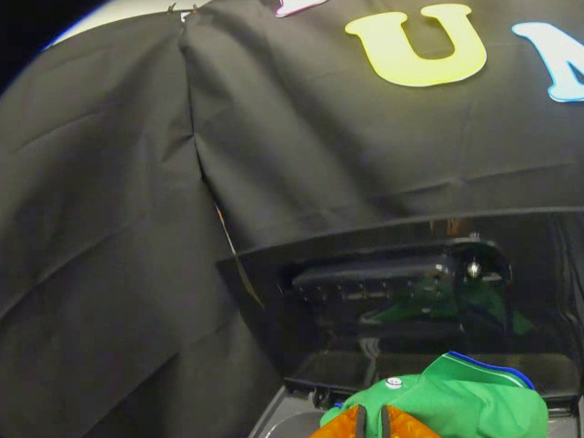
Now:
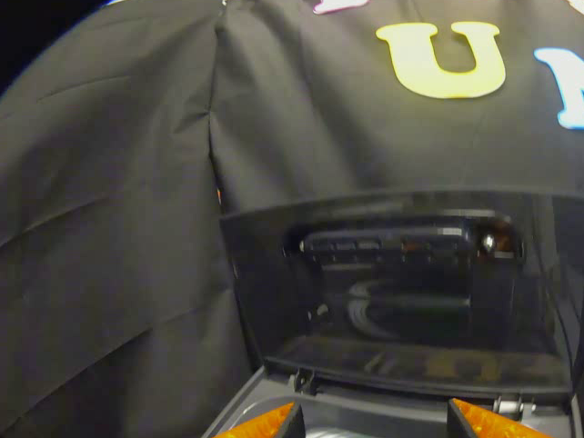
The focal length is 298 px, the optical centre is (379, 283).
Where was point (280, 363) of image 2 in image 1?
[298, 382]
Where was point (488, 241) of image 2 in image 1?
[472, 267]
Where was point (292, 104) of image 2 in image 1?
[274, 114]
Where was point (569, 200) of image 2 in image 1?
[558, 216]
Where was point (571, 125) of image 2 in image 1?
[564, 99]
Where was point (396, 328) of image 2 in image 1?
[401, 346]
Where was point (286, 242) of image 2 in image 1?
[279, 280]
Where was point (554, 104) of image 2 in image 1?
[542, 80]
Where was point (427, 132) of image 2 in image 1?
[416, 124]
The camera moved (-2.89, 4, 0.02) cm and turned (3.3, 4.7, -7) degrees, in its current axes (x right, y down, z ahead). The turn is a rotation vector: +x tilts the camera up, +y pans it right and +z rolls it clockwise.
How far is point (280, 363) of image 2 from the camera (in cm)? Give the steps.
In image 1: (298, 382)
Lens distortion: too large to triangulate
Estimated depth: about 33.8 cm
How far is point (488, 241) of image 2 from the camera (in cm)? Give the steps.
In image 1: (472, 267)
Lens distortion: too large to triangulate
Estimated depth: about 20.3 cm
